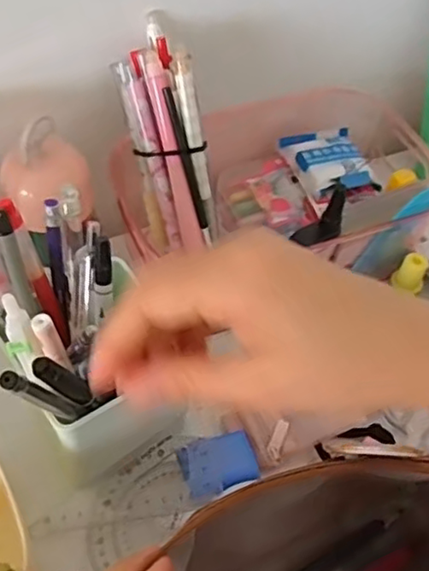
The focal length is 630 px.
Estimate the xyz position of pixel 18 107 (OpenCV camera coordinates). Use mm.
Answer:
(-128, -114, 420)

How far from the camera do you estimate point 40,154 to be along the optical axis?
0.384 m

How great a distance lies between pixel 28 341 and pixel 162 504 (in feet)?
0.419

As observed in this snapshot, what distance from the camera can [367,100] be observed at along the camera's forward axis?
0.516 metres

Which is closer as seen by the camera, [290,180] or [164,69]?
[164,69]

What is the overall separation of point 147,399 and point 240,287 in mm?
56

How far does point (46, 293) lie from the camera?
343 mm

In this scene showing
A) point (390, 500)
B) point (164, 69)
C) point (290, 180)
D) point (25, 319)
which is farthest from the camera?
point (290, 180)

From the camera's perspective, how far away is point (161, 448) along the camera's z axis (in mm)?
366

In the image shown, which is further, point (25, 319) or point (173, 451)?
point (173, 451)

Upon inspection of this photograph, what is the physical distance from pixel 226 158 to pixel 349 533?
0.324 meters

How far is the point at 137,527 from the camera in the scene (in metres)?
0.341

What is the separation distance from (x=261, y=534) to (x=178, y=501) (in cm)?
5.7

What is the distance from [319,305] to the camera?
20.3cm

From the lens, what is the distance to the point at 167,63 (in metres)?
0.395

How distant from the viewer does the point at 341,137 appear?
52.3 cm

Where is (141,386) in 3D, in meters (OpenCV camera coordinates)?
(-0.027, 0.037, 0.226)

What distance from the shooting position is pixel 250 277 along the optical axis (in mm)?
204

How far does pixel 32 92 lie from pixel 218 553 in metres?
0.313

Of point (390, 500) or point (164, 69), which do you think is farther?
point (164, 69)

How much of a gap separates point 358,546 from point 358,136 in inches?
12.99

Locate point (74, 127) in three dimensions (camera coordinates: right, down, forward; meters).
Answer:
(-0.095, -0.104, 0.437)

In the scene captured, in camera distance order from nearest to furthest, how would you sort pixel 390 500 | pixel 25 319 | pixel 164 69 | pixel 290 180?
pixel 25 319
pixel 390 500
pixel 164 69
pixel 290 180
